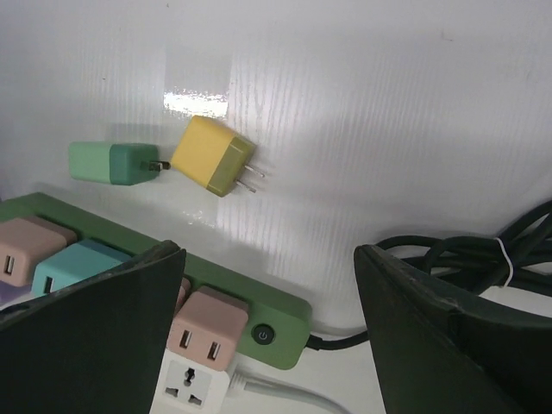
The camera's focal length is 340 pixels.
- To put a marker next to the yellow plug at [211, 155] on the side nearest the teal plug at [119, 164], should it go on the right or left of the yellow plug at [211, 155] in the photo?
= left
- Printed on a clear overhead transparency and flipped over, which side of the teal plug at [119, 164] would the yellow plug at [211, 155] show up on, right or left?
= left
